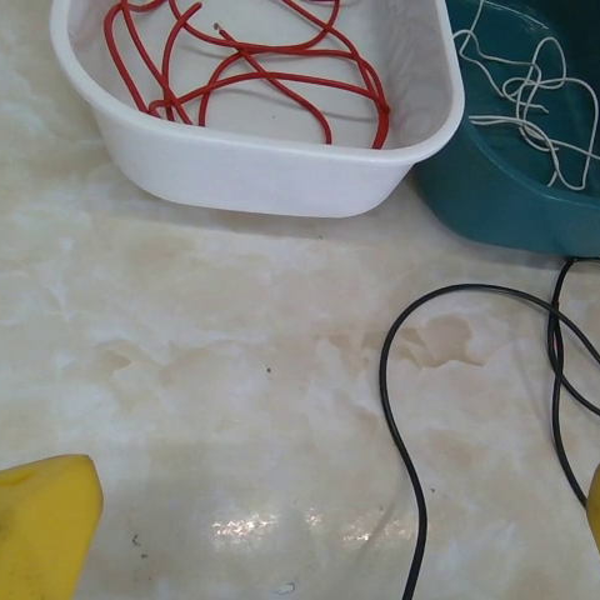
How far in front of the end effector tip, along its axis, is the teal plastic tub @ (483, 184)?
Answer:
15.6 centimetres
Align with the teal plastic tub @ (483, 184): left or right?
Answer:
right
